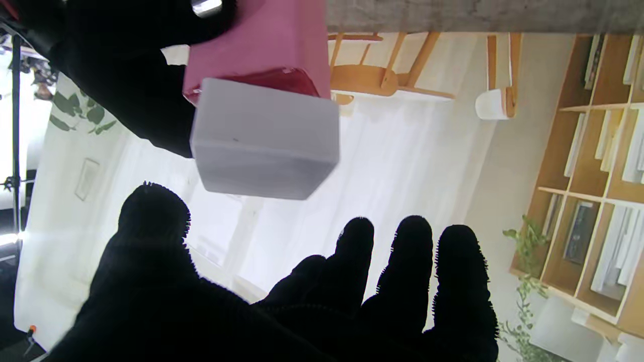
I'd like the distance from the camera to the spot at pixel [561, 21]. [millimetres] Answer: 354 millimetres.
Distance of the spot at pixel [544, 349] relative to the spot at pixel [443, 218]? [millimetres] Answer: approx 191 millimetres
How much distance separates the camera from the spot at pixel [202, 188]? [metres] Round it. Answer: The depth is 0.65 metres.
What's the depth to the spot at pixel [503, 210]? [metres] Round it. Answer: About 0.36 metres from the camera.
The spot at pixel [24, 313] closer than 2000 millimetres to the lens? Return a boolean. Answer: True
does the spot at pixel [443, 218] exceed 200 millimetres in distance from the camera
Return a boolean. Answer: True
